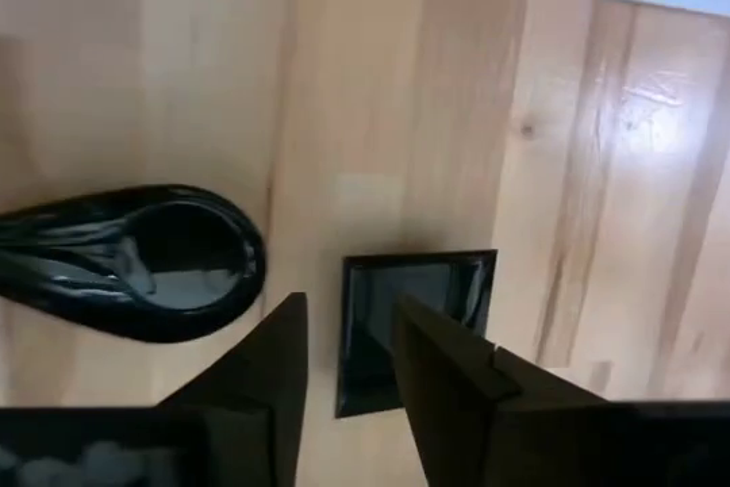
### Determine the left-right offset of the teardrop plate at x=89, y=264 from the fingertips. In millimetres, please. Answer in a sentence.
Measured left/right from the fingertips, the teardrop plate at x=89, y=264 sits 74 mm to the left.

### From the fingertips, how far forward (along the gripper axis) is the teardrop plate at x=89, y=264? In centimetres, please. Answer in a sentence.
Moving straight along its axis, the tool tip reaches the level of the teardrop plate at x=89, y=264 after 1.7 cm.

